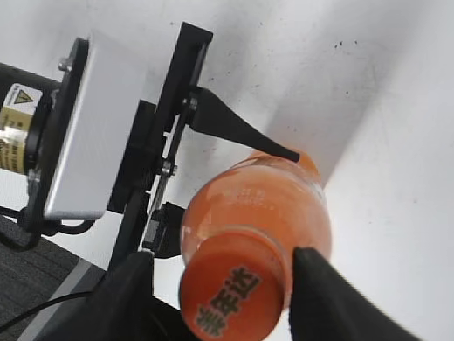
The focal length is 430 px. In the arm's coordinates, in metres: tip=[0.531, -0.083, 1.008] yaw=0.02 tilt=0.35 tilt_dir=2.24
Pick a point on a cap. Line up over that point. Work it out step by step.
Cap: at (233, 302)
Going straight down, the gripper lands at: (223, 284)
Gap right in the picture ~ 0.005 m
Gap up in the picture ~ -0.001 m
Picture right, in the arm's axes = (cos(yaw), sin(yaw)) = (cos(0.02), sin(0.02)) = (1.000, 0.020)
Picture up, in the arm's axes = (-sin(yaw), cos(yaw)) = (-0.020, 1.000)
Move = gap right * picture right + gap up * picture up = 0.005 * (1.000, 0.020) + (-0.001) * (-0.020, 1.000) = (0.005, -0.001) m
Target = tip + move = (0.531, -0.083) + (0.005, -0.001) = (0.536, -0.084) m
Length of the move = sqrt(0.005**2 + (-0.001)**2) = 0.005 m
Lined up before moving (within 0.02 m)? 0.005 < 0.02, so yes
